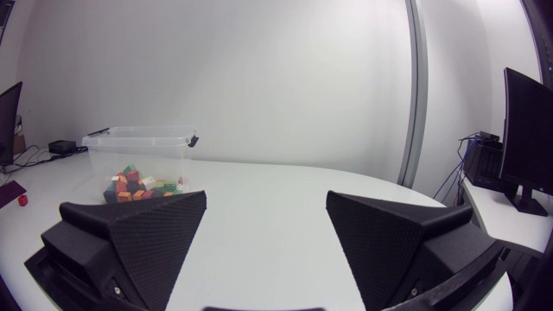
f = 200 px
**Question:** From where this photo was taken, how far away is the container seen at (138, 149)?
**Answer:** 342 mm

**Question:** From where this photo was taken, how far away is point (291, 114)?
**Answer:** 780 mm

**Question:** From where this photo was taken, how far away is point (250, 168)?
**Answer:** 731 mm

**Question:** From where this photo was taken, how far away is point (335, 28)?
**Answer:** 699 mm

